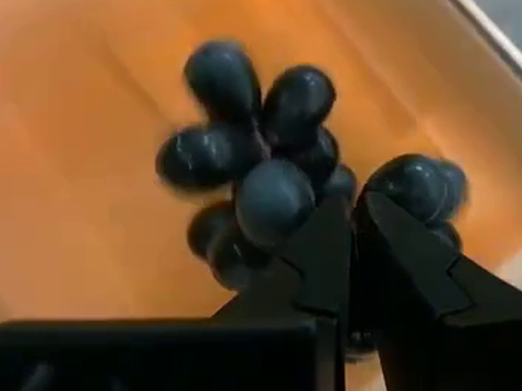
Q: the fruit at (299, 102), width
A: 0.6 inches
Q: Need the fruit at (299, 102)'s length.
A: 0.9 inches
Q: What depth would a depth sensor at the camera report for the fruit at (299, 102)?
A: 4.8 inches
